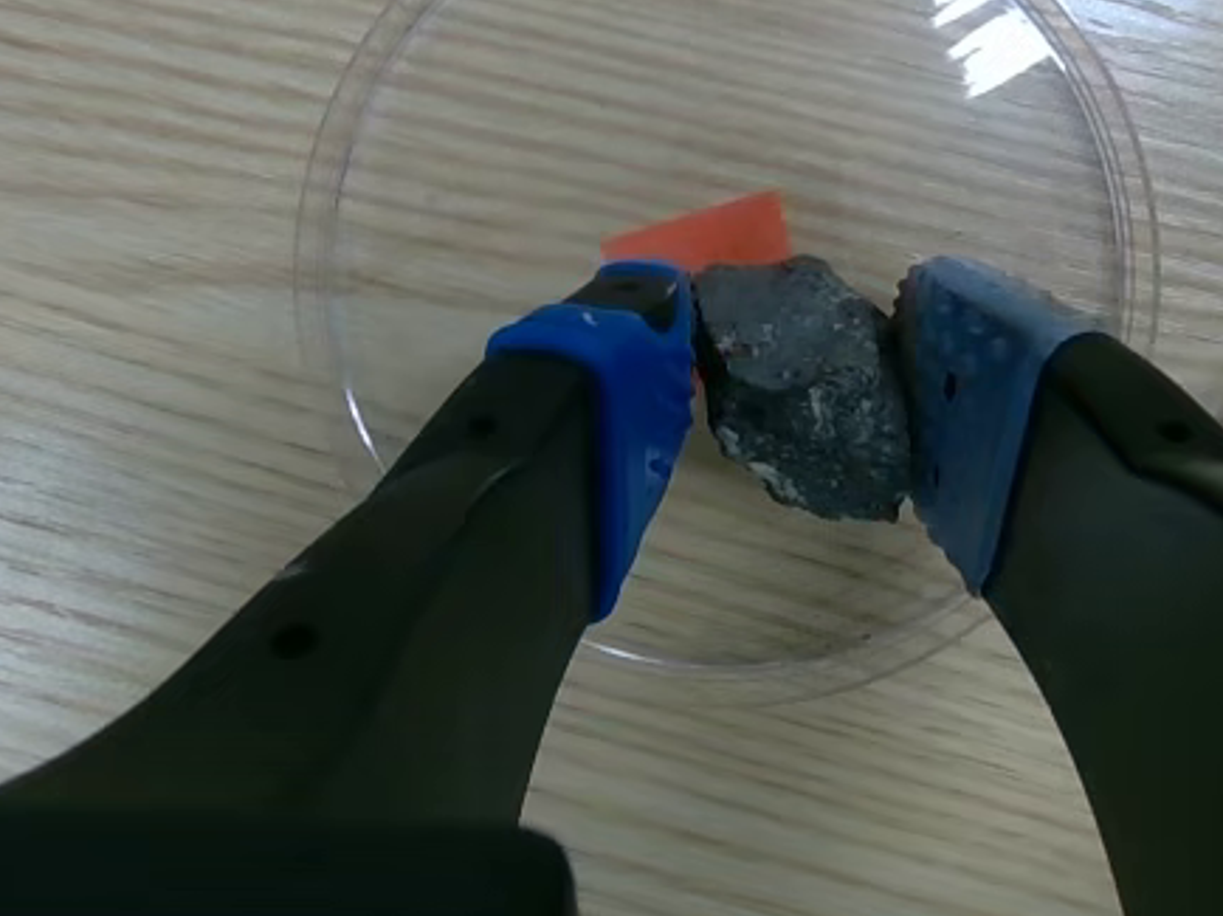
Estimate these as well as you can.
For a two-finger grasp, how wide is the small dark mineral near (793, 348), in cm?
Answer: 2.3 cm.
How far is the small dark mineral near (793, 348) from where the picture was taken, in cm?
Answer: 13.6 cm.
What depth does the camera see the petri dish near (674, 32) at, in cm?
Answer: 13.2 cm.
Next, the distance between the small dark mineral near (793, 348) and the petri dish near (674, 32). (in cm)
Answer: 4.1 cm.
